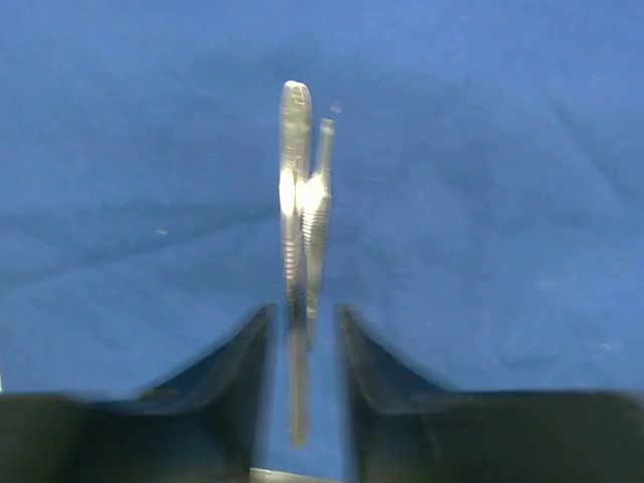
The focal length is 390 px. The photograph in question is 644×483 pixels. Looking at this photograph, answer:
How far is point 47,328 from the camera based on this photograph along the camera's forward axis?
0.222m

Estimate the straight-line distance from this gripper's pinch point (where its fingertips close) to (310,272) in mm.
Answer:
51

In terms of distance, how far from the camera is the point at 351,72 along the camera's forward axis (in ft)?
0.558

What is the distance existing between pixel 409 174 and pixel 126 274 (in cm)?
15.5

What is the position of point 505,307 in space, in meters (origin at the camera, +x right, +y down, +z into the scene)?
(0.090, 0.032, 0.197)

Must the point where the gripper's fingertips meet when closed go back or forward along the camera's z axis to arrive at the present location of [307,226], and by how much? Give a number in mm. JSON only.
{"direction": "forward", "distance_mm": 42}

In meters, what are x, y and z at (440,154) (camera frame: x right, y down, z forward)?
(0.051, -0.041, 0.177)

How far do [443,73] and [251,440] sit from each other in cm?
15.7

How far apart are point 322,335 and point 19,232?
170 millimetres

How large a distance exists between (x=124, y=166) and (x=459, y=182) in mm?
161

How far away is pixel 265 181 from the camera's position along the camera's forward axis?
0.187 meters

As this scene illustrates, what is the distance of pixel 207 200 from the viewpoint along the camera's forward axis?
19.2 cm

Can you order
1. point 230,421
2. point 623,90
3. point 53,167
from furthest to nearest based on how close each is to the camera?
point 53,167 > point 623,90 > point 230,421

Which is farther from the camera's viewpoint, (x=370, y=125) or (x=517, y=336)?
(x=517, y=336)

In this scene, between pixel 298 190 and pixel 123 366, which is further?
pixel 123 366

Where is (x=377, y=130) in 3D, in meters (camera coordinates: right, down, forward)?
(0.022, -0.051, 0.176)

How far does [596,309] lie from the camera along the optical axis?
195 mm

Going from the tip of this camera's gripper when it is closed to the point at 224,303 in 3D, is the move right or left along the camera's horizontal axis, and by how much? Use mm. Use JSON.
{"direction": "left", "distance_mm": 47}

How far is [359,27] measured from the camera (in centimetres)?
16.5

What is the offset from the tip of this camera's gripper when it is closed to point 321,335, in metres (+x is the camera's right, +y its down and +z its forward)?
(0.004, 0.024, 0.062)

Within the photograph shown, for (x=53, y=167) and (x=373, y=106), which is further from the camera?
(x=53, y=167)

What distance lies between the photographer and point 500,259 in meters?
0.190

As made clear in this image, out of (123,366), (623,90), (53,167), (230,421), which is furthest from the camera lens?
(123,366)

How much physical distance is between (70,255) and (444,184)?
19.5cm

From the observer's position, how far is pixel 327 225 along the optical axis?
0.630ft

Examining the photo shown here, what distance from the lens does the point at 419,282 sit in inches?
7.74

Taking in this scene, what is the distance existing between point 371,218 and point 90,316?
0.542 ft
